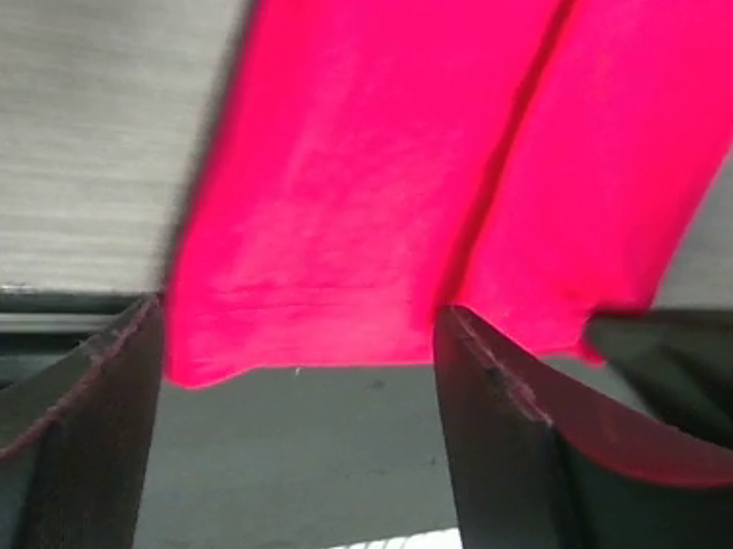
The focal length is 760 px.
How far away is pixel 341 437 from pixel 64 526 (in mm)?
218

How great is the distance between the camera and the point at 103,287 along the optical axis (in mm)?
221

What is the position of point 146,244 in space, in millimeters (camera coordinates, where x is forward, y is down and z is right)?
(220, -9, -65)

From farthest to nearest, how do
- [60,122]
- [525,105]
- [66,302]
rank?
[525,105] > [66,302] > [60,122]

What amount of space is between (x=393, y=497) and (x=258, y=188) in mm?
176

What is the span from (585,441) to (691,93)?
24.4cm

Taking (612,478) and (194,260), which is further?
(194,260)

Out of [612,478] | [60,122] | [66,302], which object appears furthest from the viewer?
[66,302]

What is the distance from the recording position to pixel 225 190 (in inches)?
8.42

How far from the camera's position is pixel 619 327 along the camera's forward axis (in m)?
0.32

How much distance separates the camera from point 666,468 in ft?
0.23

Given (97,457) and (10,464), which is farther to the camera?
(97,457)

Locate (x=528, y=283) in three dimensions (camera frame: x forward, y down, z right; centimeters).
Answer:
(29.3, 0.3, 6.1)

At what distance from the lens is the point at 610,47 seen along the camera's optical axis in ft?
0.85

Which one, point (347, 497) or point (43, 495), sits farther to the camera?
point (347, 497)

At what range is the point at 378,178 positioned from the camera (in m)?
0.24

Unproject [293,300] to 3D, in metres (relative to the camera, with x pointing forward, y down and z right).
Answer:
(0.247, 0.008, -0.024)

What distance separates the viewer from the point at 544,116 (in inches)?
10.15

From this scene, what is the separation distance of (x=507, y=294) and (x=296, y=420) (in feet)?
0.30

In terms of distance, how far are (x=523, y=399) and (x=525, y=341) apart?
21.7cm

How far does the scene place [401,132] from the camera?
235mm

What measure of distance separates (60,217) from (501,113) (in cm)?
14.3

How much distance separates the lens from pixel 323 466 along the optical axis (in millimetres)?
306
